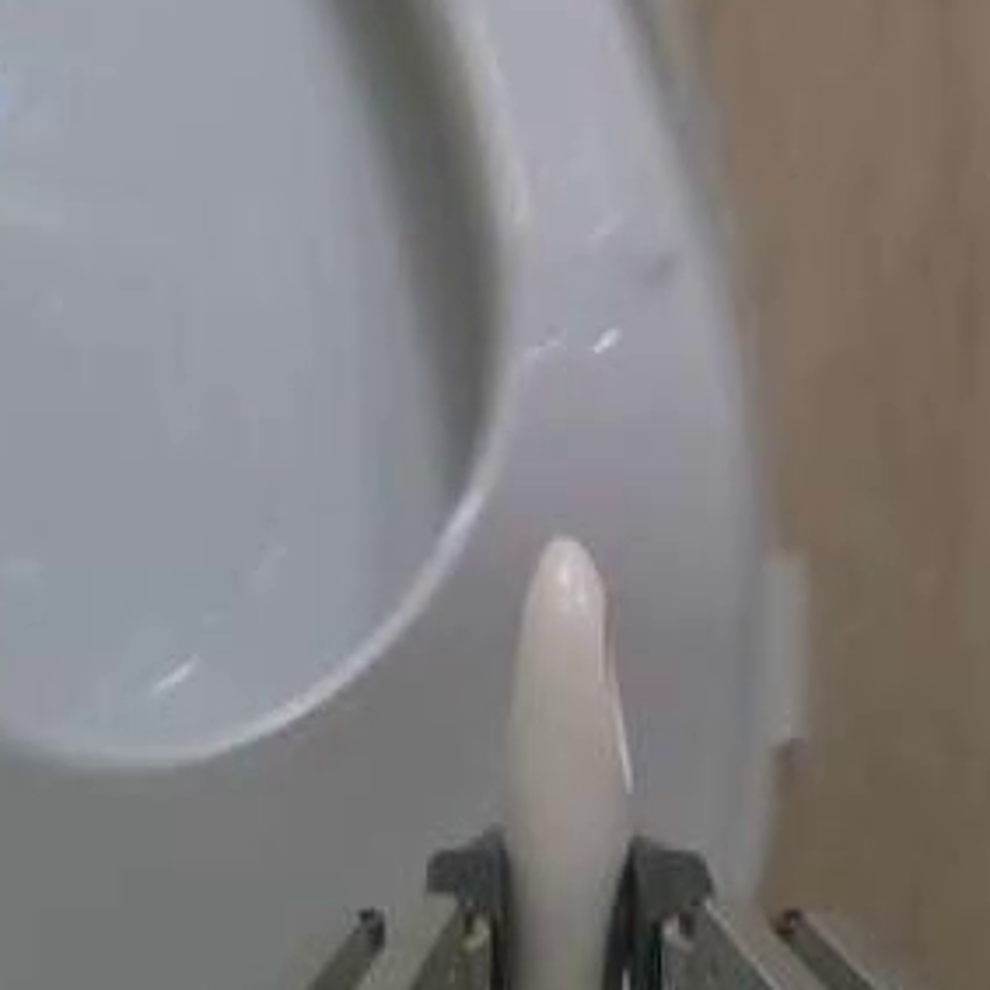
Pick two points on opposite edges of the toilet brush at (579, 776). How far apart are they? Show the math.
Actual size ≈ 2.0 cm
Edges: (512, 776), (631, 776)
Size in the image = 631 - 512 = 119 px
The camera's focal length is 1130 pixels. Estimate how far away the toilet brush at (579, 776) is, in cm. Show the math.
Distance = focal length · actual size / size in the image = 1130 · 2.0 / 119 = 19.0 cm
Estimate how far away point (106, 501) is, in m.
0.305
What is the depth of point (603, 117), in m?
0.362
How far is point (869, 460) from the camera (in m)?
0.727
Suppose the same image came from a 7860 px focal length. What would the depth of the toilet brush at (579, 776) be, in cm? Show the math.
Distance = focal length · actual size / size in the image = 7860 · 2.0 / 119 = 132.1 cm
